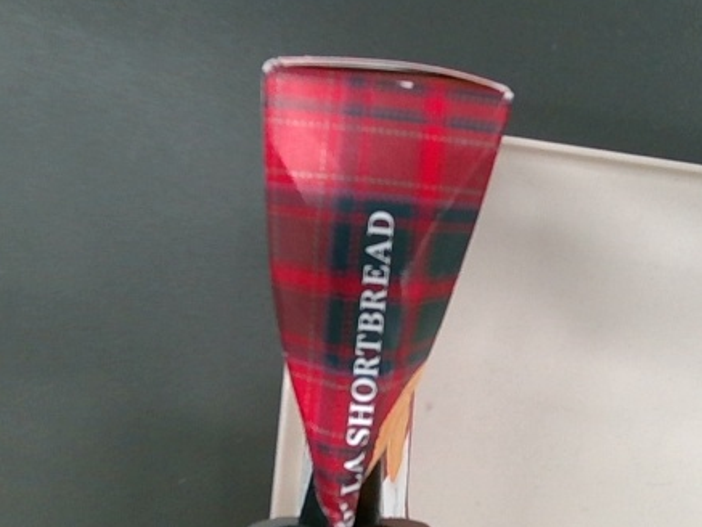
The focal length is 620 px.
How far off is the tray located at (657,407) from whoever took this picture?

It's about 30.0 centimeters away.

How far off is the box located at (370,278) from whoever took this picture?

It's about 11.3 centimeters away.

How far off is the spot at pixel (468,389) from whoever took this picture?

It's about 29.6 centimeters away.

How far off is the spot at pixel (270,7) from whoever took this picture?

It's about 26.1 centimeters away.

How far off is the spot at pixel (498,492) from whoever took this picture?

It's about 30.8 centimeters away.

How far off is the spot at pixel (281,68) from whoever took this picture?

It's about 11.3 centimeters away.

